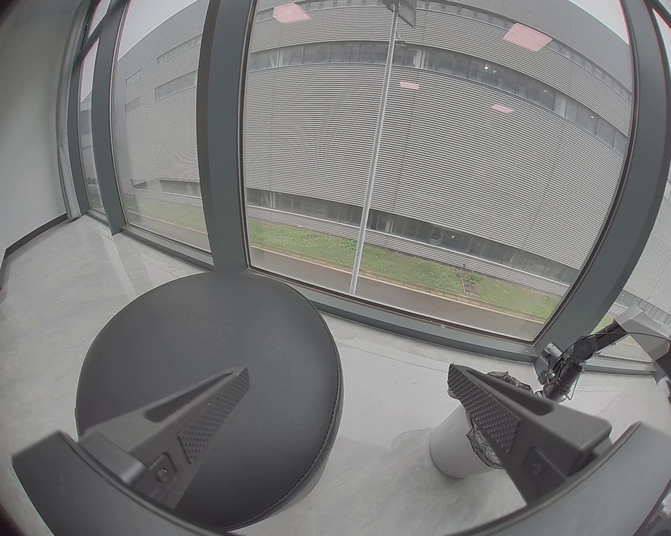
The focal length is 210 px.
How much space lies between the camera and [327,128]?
1.813 ft

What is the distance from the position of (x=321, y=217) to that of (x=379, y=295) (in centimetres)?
36.5

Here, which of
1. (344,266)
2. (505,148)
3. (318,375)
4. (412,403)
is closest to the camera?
(318,375)

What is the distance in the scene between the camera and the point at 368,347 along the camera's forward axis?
0.712 m

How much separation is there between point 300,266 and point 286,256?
0.072m

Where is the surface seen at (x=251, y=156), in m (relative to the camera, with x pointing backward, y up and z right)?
(-0.666, 0.389, -0.299)

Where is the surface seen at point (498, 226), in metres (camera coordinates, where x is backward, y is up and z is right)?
(-0.532, 0.126, 0.493)

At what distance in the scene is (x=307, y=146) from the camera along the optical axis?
59.7 centimetres

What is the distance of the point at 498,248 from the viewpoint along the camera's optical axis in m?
0.564

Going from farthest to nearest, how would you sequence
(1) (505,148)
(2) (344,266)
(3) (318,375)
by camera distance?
(2) (344,266) > (1) (505,148) > (3) (318,375)

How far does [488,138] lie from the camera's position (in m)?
0.426

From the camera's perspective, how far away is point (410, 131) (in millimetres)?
491

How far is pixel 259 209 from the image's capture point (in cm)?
76.5

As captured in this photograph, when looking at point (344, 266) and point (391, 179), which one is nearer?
point (391, 179)

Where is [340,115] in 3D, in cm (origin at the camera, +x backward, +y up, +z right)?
(-52.2, 43.8, 0.9)

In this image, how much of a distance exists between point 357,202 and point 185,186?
0.787 metres

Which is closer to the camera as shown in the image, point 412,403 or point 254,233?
point 412,403

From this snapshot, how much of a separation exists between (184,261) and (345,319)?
2.793 feet

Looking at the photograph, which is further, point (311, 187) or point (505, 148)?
point (311, 187)

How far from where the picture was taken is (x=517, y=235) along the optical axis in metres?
0.522

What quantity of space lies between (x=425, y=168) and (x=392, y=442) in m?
0.753

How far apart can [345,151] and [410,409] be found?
2.571 feet

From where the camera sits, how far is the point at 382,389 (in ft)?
1.913
